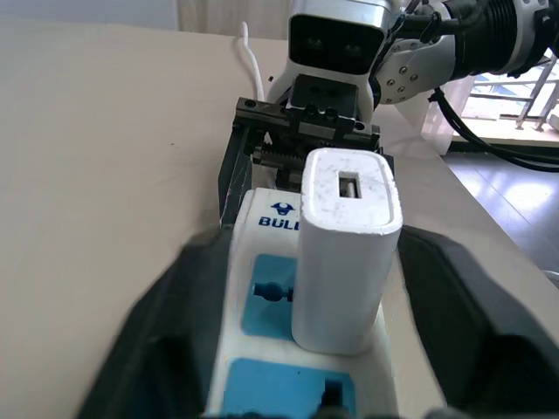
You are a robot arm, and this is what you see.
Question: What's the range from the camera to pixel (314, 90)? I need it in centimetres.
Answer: 18 cm

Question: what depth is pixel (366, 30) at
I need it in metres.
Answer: 0.15 m

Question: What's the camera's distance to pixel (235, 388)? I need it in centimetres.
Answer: 9 cm

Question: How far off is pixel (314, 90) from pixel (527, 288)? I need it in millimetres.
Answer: 161 mm

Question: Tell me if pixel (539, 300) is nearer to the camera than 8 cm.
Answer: no

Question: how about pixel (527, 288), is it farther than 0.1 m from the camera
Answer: yes

